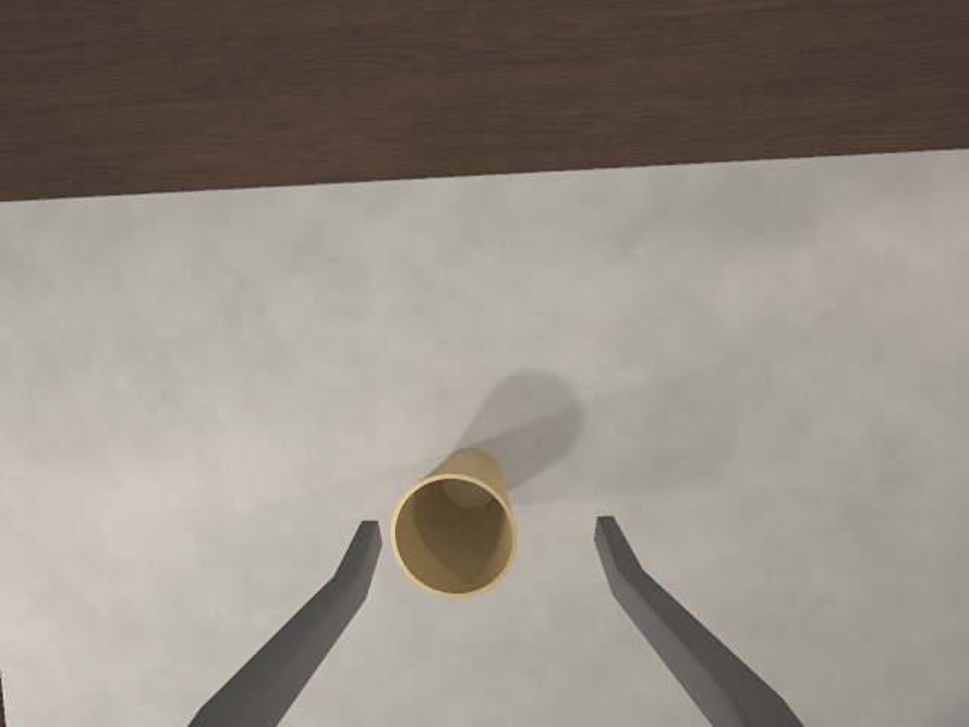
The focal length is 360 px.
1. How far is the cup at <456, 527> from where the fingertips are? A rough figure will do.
About 8 inches.
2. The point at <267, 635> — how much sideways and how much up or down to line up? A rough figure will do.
9 inches left / 12 inches down.
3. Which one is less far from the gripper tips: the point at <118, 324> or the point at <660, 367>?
The point at <660, 367>.
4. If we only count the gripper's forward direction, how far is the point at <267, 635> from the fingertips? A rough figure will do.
About 5 inches.
